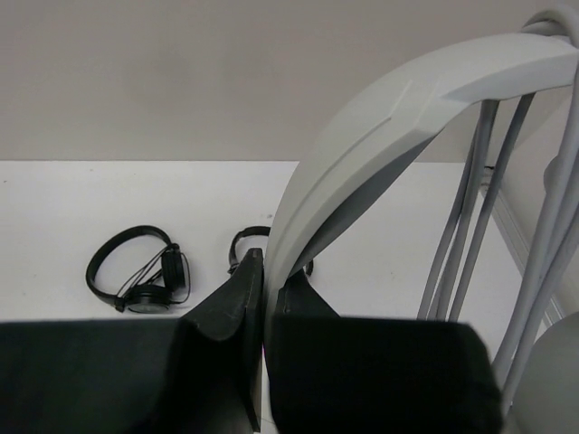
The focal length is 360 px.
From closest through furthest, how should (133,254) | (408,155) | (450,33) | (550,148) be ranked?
(408,155) < (450,33) < (133,254) < (550,148)

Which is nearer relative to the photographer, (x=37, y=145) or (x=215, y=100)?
(x=215, y=100)

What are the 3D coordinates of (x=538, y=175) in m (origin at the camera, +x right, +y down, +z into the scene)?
(0.573, -0.102, 0.809)

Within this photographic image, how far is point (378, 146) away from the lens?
3.59 inches

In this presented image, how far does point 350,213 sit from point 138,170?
71.2 cm

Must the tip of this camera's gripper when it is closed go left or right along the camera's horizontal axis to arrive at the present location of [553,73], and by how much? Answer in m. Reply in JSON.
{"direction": "right", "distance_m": 0.074}

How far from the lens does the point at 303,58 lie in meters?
0.573

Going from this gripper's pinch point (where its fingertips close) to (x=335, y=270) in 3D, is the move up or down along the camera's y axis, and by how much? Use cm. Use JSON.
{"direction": "down", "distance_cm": 8.0}

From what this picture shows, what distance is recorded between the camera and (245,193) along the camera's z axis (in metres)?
0.744

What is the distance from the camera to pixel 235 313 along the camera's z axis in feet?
0.273

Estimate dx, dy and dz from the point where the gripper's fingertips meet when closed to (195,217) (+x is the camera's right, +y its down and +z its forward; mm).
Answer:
(-177, -22, 546)

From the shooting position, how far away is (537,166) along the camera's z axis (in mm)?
810

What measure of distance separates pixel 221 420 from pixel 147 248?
63.1 cm

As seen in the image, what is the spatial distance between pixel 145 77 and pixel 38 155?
1.007 feet

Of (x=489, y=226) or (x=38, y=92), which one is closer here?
(x=38, y=92)

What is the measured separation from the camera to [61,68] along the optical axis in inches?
21.10

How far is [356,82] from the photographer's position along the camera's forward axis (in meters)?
0.629

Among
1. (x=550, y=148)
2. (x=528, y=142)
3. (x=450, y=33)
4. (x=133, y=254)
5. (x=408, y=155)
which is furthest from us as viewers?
(x=528, y=142)

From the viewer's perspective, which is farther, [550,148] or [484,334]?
[550,148]

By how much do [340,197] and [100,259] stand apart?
621 millimetres

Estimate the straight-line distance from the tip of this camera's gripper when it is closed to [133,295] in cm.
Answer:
47.0

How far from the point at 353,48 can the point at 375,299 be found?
44.1 centimetres

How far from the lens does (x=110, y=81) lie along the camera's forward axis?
1.859ft

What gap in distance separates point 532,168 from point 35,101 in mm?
1022

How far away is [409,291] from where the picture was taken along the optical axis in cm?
68.7

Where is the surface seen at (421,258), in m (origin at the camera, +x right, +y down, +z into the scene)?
(0.271, 0.078, 0.731)

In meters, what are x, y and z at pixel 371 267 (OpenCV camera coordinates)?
(0.162, 0.092, 0.702)
